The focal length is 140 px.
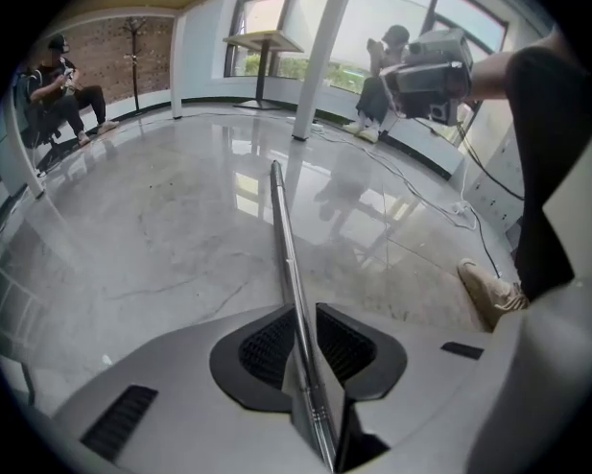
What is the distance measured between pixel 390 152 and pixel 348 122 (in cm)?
76.0

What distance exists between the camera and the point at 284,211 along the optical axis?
0.19m

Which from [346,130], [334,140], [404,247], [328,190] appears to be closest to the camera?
[404,247]

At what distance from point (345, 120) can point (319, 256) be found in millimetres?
1793

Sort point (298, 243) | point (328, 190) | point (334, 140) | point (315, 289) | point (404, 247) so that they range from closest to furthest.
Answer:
point (315, 289) → point (298, 243) → point (404, 247) → point (328, 190) → point (334, 140)

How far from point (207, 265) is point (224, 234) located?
4.3 centimetres

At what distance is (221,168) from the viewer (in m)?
0.26

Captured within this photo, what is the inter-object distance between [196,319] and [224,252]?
7.2 cm

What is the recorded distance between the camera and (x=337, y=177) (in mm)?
327

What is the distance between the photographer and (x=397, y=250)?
0.668ft

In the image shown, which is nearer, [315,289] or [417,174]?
[315,289]

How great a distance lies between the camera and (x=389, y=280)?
6.47 inches

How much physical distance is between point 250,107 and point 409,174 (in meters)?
1.48

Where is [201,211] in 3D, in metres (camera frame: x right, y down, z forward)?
(-0.130, -0.035, 0.181)

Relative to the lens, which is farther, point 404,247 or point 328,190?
point 328,190

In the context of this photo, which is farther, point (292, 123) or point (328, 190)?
point (292, 123)

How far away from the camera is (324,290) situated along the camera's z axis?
0.14 m

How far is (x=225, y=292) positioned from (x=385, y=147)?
143.6 centimetres

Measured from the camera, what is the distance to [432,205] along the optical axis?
1.269ft

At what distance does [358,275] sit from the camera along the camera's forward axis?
0.16 metres

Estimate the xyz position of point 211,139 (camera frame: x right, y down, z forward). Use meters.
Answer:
(-0.265, -0.302, 0.369)

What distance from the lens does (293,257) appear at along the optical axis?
15.1cm

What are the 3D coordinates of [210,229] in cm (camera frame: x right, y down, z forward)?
(-10.5, -0.9, 16.5)
